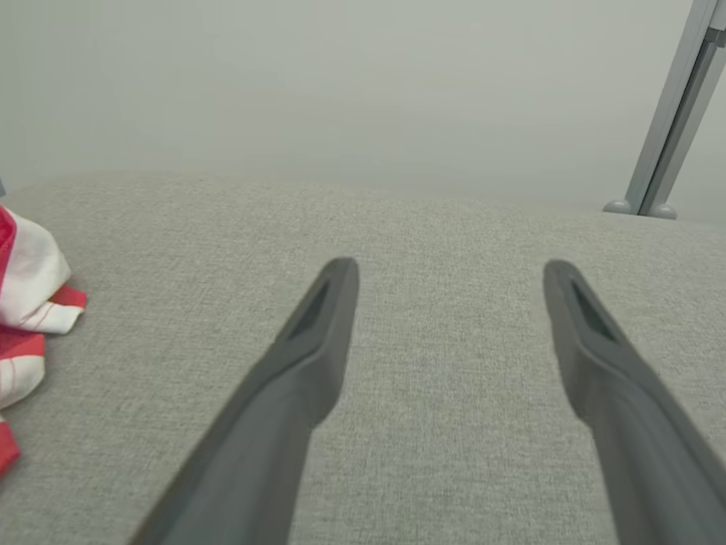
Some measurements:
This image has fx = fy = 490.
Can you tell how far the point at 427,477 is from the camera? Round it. 0.20 m.
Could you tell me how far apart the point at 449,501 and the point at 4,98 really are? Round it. 0.85 m.
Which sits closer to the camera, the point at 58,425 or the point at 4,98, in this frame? The point at 58,425.
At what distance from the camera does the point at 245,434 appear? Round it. 0.07 m.
